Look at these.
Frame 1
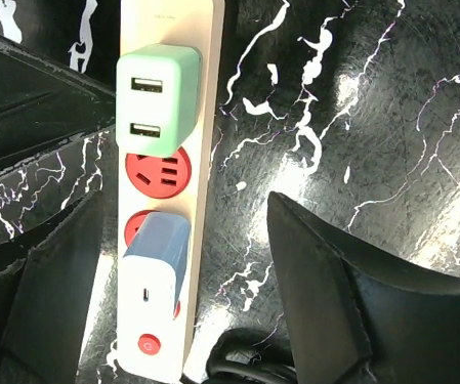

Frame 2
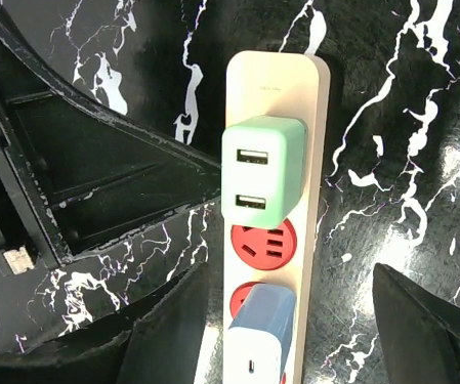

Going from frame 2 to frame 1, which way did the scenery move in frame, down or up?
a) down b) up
b
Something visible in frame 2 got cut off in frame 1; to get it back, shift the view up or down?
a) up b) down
a
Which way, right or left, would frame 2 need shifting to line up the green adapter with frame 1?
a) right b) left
b
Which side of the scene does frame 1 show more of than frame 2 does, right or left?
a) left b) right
b
